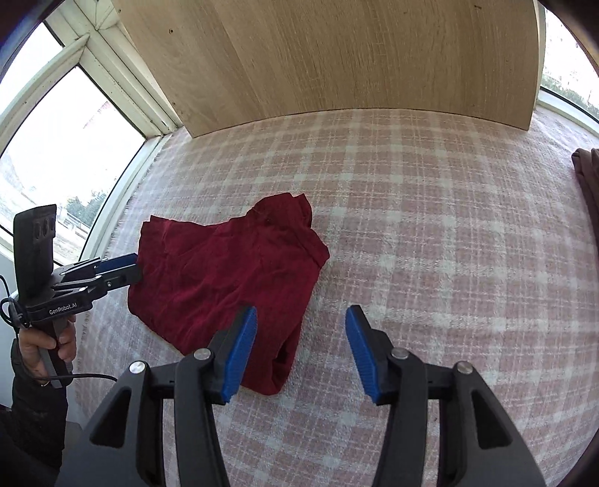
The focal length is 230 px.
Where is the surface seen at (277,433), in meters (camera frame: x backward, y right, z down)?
(-0.131, -0.017, 0.137)

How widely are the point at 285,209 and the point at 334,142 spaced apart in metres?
0.119

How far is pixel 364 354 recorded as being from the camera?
0.082 metres

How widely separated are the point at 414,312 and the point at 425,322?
0.037ft

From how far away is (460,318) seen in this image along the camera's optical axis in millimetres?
126

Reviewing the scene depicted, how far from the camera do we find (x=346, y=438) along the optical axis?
0.117 metres

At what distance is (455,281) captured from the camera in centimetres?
13.8

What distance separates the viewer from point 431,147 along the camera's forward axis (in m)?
0.190

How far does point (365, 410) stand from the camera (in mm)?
123

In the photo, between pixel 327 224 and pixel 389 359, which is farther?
pixel 327 224

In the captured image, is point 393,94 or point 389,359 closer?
point 389,359

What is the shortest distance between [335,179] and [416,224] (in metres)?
0.087

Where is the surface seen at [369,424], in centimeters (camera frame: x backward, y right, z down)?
(-11.7, 4.6, 11.7)

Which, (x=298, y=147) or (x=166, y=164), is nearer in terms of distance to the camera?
(x=298, y=147)

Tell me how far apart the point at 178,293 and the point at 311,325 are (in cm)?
12.3

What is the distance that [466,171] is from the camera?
16.7 cm

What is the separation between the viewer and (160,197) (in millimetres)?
317

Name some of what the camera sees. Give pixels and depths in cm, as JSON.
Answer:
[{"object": "garment", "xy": [225, 269], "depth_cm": 17.9}]
